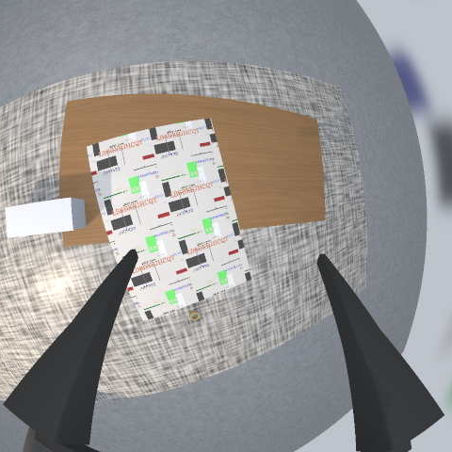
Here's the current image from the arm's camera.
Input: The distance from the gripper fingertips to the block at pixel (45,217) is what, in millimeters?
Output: 245 mm
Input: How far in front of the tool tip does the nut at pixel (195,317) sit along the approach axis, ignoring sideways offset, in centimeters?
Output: 9.4 cm
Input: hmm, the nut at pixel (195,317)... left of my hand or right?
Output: Left
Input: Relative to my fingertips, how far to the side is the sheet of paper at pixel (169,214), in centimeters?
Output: Left: 9.2 cm
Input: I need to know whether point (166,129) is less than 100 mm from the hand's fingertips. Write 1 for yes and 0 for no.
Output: 0
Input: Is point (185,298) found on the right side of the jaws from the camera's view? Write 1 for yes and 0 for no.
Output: 0
